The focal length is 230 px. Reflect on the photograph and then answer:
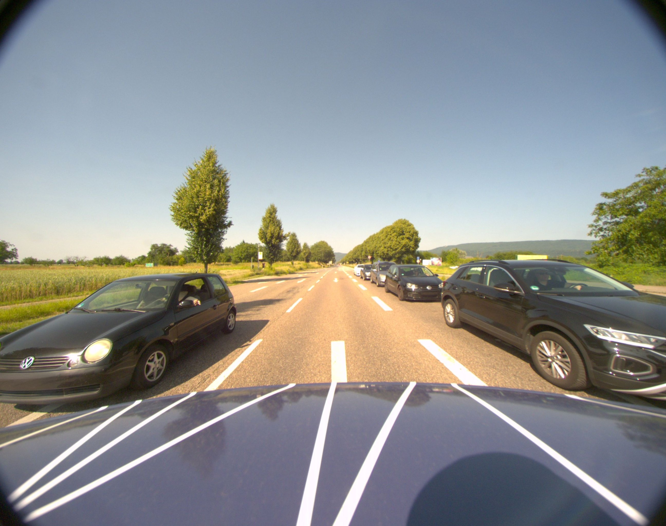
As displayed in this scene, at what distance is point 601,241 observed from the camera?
23567 mm

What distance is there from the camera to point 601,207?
24455 mm

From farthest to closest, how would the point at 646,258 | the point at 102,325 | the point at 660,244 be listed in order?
the point at 646,258
the point at 660,244
the point at 102,325

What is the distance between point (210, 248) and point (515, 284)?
1958 cm

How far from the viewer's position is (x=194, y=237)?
18.0m

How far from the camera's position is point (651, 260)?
20111mm

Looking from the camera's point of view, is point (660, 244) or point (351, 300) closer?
point (351, 300)

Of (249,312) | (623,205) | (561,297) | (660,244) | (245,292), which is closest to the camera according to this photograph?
(561,297)

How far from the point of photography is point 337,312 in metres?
7.82

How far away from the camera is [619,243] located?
2227 cm

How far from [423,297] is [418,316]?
5.19 ft

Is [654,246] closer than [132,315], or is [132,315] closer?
[132,315]

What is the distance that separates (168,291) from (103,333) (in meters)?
0.97

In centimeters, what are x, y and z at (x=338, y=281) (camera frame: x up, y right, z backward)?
(-141, 40, -2146)

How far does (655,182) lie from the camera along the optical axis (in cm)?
2045

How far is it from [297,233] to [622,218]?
53172mm

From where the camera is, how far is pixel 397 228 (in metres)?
77.4

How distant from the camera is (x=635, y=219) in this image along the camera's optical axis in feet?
68.3

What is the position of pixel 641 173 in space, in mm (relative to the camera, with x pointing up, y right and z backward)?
(8629, 28888, -21967)

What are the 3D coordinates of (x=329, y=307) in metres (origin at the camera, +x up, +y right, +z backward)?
(-1.59, -0.20, -8.95)

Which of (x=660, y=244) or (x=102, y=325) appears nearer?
(x=102, y=325)

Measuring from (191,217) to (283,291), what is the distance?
9732 millimetres

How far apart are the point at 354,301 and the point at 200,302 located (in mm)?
6251
